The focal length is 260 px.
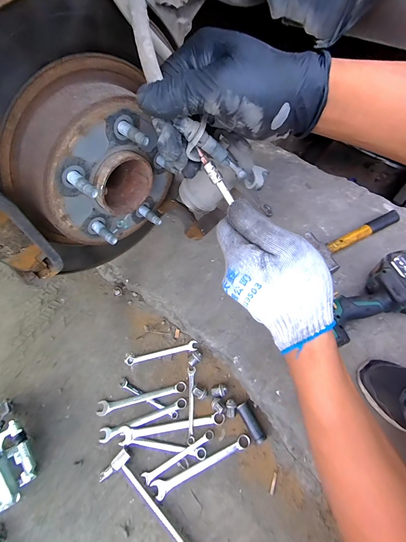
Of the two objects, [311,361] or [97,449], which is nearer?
[311,361]

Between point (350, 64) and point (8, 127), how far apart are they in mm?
276

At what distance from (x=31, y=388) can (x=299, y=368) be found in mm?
640

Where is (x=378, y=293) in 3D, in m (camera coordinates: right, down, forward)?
(0.378, 0.048, 0.567)

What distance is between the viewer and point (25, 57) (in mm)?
197

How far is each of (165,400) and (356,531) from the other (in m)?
0.443

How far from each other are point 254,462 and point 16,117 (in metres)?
0.685

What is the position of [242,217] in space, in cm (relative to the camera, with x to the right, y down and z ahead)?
(3.6, -4.9, 24.3)

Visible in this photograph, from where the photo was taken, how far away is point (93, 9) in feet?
0.685

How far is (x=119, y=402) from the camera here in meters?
0.604

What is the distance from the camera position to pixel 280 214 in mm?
741

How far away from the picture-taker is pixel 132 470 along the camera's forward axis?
543 mm

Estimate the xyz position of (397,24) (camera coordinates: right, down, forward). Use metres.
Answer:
(0.391, -0.497, 0.530)

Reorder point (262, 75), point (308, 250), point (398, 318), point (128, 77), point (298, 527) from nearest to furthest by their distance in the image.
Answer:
point (262, 75), point (308, 250), point (128, 77), point (298, 527), point (398, 318)

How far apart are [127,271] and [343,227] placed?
0.598 m

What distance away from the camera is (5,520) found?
0.515 metres

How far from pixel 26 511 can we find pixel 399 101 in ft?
2.760

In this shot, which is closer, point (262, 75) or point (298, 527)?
point (262, 75)

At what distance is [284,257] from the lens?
0.220 meters

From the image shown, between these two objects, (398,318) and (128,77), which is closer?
(128,77)

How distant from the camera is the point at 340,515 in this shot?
9.38 inches

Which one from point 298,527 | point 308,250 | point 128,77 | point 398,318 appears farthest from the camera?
point 398,318

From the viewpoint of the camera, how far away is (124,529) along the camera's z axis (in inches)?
20.07
